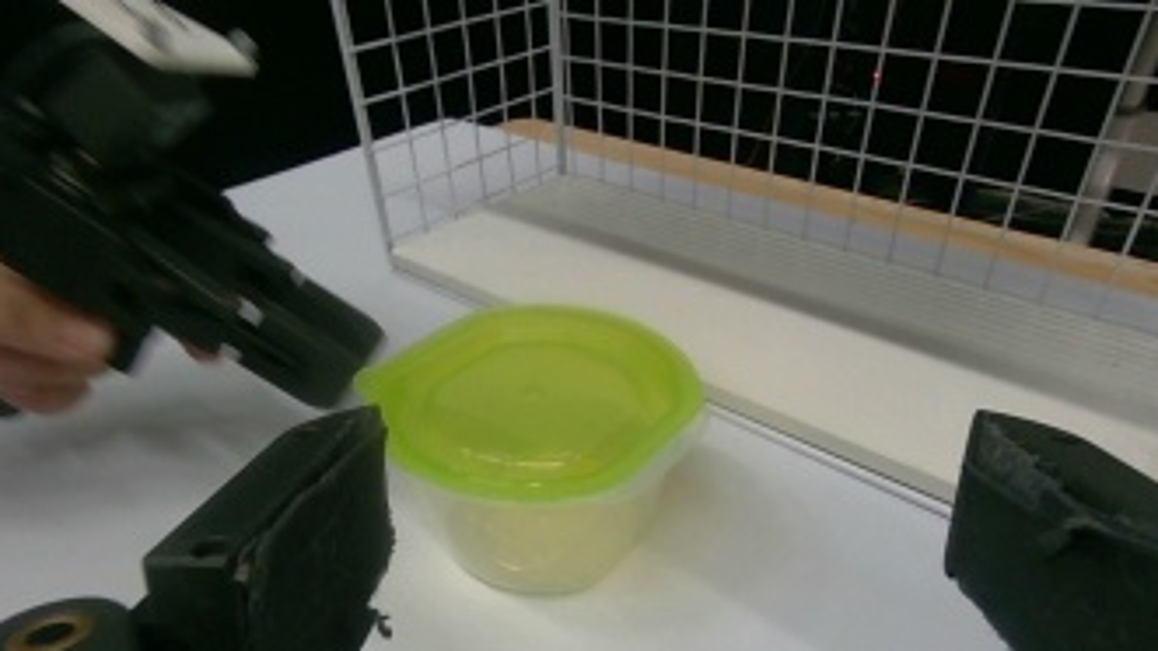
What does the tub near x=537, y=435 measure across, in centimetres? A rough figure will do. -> ~10 cm
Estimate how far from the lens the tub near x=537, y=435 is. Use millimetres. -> ~237 mm
